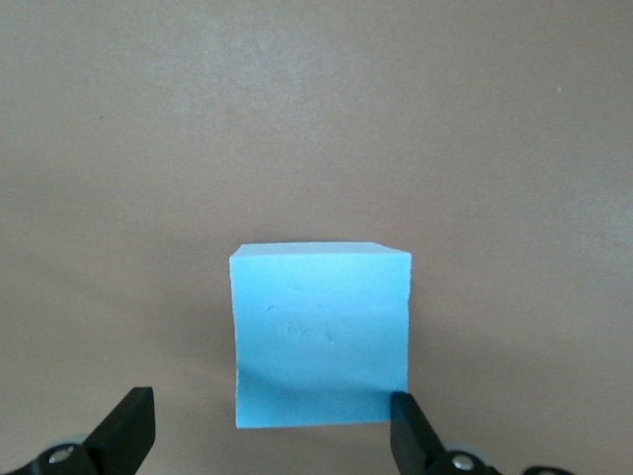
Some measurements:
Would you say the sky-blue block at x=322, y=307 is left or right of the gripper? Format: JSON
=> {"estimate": "right"}
